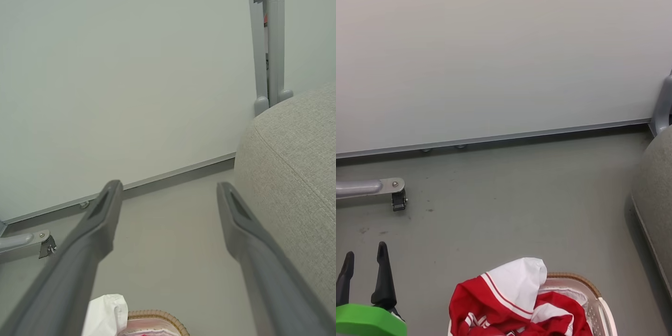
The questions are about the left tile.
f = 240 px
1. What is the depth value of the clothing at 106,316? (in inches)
Estimated at 14.9in.
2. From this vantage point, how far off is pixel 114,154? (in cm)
72.2cm or so.
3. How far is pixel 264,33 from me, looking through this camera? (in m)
Depth: 0.582m.
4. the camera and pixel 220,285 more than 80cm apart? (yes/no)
no
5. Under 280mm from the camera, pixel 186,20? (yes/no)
no
